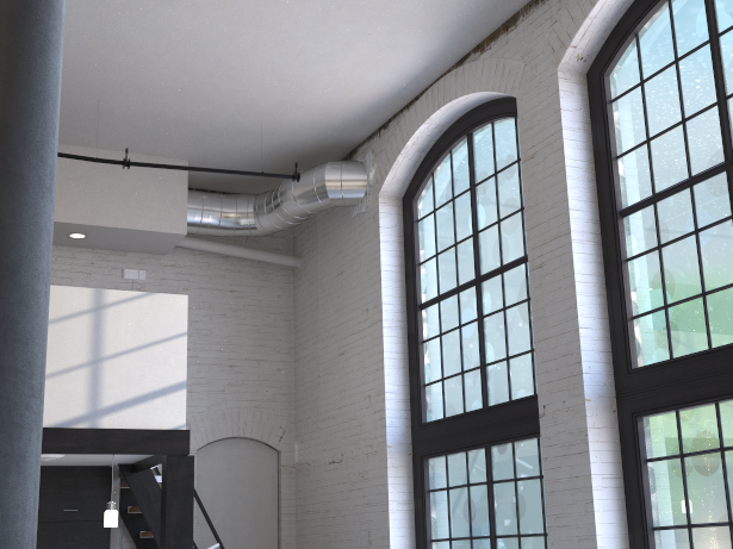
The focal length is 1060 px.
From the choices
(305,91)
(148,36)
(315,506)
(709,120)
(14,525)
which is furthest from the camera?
(315,506)

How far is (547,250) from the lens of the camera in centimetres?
753

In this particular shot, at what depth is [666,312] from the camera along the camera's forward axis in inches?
267

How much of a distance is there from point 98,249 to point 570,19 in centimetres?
597

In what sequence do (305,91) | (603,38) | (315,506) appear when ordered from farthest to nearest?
(315,506)
(305,91)
(603,38)

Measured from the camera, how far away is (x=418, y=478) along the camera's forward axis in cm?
958

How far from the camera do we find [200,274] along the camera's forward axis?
1173cm

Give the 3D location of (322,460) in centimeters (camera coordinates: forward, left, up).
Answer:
(1098, 45, -192)

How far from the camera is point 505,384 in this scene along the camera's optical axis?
27.8 feet

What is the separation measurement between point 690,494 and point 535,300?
181 cm

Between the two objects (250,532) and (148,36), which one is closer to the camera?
(148,36)

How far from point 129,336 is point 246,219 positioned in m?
3.13

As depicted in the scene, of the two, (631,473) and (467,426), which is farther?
(467,426)

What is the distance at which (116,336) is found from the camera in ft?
27.6

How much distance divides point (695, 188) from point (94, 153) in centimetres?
633

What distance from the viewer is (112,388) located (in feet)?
27.3

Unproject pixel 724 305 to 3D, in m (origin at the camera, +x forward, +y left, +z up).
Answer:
(6.33, -2.16, -0.19)

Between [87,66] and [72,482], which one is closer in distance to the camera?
[87,66]

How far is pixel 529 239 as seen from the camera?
25.4 ft

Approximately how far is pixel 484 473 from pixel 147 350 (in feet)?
9.54

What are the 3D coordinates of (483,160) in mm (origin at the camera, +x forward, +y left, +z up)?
(9101, -1012, 991)

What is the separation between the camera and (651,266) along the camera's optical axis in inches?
274

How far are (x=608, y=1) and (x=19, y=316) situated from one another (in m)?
6.26
